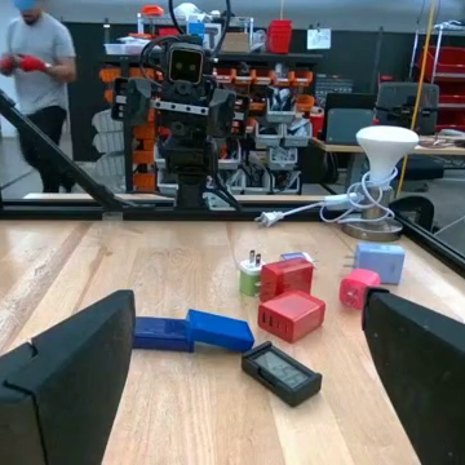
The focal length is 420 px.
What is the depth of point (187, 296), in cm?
49.5
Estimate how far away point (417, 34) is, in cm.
418.9
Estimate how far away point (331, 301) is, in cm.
49.1
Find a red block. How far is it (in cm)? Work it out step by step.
Position in the image: (292, 314)
Opposite edges: (267, 302), (317, 327)
Size in the image = sqrt((317 - 267)^2 + (327 - 302)^2) = 56 px
Actual size: about 5.7 cm
Distance from the camera = focal length * actual size / size in the image = 420 * 5.7 / 56 = 42.8 cm
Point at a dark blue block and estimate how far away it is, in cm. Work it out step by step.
Position in the image: (224, 331)
Opposite edges: (189, 324), (253, 339)
Size in the image = sqrt((253 - 189)^2 + (339 - 324)^2) = 66 px
Actual size: about 6.1 cm
Distance from the camera = focal length * actual size / size in the image = 420 * 6.1 / 66 = 38.8 cm
